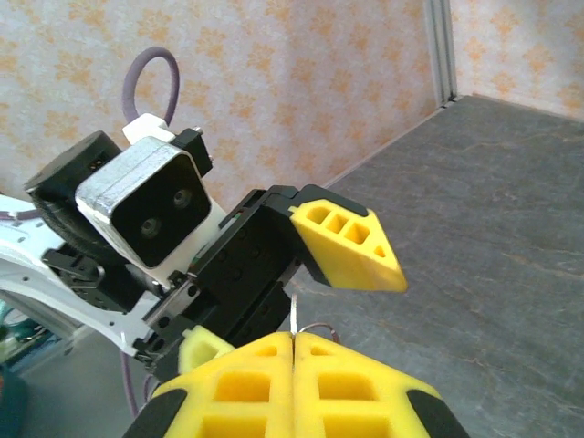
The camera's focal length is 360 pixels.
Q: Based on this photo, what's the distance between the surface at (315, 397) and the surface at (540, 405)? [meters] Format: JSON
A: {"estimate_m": 0.430}
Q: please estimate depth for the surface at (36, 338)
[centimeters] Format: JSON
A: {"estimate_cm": 72.6}
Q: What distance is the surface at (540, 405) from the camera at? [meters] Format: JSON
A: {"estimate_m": 0.369}
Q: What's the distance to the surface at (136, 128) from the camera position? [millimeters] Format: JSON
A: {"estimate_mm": 159}
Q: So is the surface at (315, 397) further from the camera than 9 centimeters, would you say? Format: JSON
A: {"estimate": false}
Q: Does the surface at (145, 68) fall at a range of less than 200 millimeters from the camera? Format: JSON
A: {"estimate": false}
